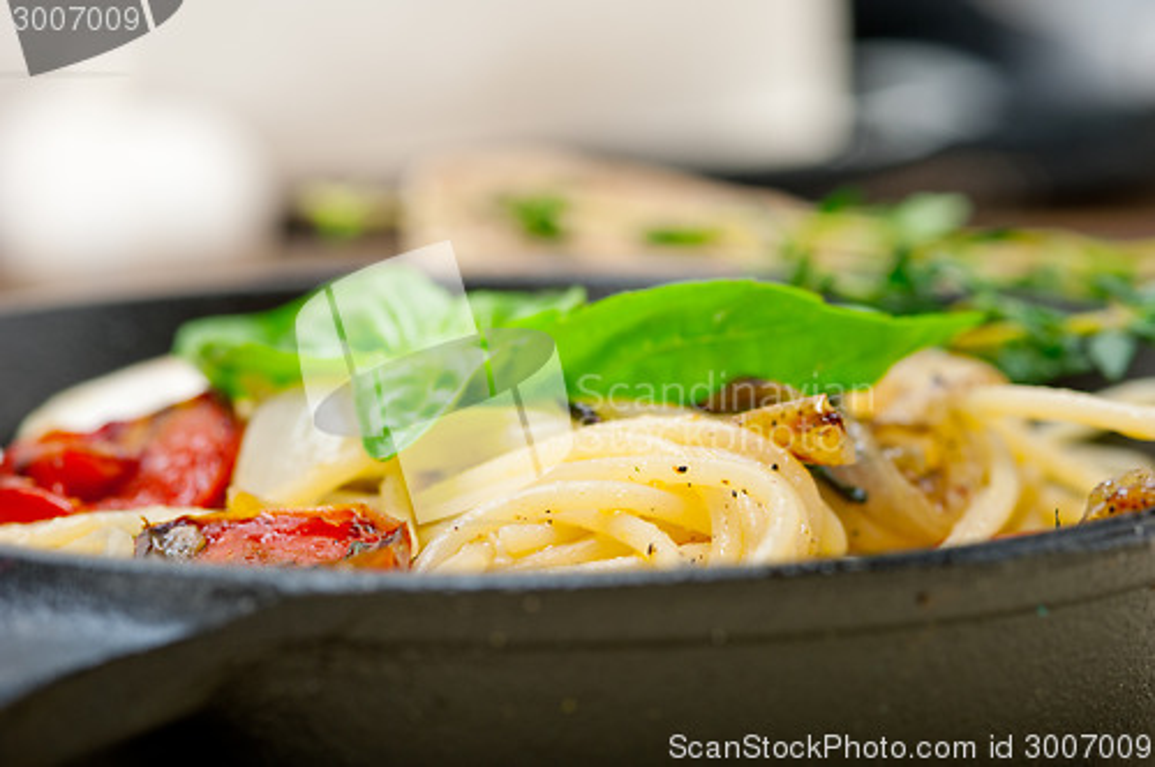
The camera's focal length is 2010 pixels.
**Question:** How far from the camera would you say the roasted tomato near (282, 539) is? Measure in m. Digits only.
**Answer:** 0.252

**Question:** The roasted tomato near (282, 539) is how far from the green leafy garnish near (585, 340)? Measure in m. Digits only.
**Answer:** 0.052

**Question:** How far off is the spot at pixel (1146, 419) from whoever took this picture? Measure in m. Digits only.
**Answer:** 0.279

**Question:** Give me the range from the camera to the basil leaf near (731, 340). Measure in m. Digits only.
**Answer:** 0.277

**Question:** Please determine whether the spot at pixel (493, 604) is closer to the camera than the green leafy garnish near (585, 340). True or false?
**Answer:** True

